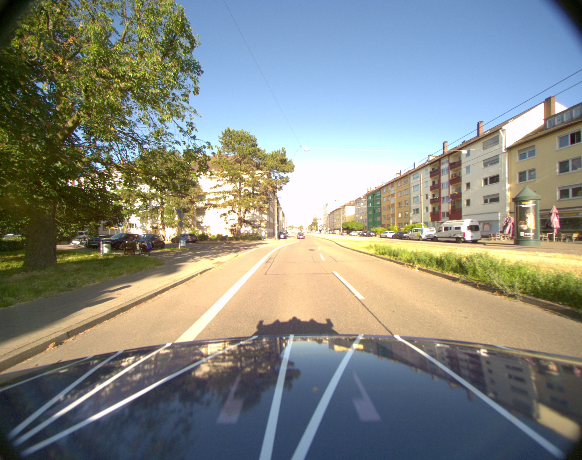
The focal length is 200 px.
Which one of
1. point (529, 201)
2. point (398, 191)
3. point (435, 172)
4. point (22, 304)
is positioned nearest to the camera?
point (22, 304)

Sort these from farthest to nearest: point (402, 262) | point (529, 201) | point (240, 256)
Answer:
1. point (529, 201)
2. point (240, 256)
3. point (402, 262)

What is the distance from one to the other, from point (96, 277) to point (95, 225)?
29.4 ft

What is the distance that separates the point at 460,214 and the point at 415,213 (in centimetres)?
1297

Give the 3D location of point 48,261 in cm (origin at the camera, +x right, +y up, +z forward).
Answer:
(-908, -109, 761)

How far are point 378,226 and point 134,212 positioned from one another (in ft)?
221

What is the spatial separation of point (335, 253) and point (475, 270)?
8731mm

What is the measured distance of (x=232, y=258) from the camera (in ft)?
41.9

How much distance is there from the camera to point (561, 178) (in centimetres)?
2264

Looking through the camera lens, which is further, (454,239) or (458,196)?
(458,196)

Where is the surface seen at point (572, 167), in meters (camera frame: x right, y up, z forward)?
(30.07, 6.89, 21.95)

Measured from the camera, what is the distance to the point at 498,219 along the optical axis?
95.6 feet

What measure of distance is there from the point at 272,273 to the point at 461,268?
6.35 meters

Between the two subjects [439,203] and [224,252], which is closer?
[224,252]

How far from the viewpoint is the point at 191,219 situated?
46.8 metres

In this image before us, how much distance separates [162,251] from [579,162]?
139ft

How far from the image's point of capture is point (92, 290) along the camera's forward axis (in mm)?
5704

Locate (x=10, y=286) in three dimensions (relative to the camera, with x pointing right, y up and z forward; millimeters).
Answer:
(-7999, -1546, 5798)

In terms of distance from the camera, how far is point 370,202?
76.8m

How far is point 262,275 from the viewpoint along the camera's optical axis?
311 inches

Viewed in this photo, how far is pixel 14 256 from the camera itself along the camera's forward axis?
1354 cm

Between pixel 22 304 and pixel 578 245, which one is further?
pixel 578 245

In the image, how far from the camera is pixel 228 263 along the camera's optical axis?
432 inches
